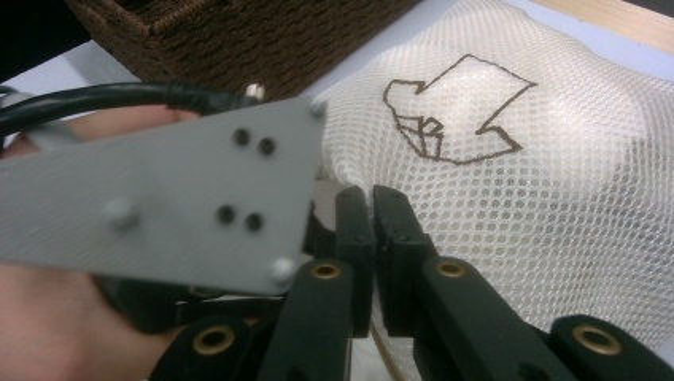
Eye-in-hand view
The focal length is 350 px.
Question: For this photo, is point (611, 362) or point (348, 23) closer to the camera?
Answer: Point (611, 362)

Question: Depth to point (534, 202), please. I need it in inches.
Answer: 5.6 in

Question: For this image, is the camera closer to point (387, 126) or not, when compared with point (388, 318)? (yes/no)
Answer: No

